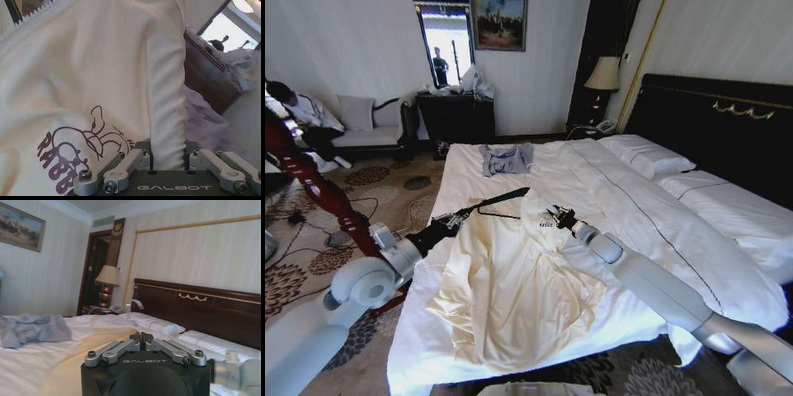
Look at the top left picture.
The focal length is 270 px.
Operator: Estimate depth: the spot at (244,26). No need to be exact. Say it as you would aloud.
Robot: Three hundred eleven centimetres.
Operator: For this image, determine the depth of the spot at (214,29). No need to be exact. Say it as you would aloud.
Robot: Three hundred twenty-five centimetres.
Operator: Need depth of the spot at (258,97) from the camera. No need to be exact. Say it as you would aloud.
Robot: Three hundred twelve centimetres.
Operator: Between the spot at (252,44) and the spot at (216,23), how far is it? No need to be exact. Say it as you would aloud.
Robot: Fifty-one centimetres.
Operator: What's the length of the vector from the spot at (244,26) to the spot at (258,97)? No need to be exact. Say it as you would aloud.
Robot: Eighty-eight centimetres.
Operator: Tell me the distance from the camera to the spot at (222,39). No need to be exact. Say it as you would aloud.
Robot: Three hundred twenty-two centimetres.
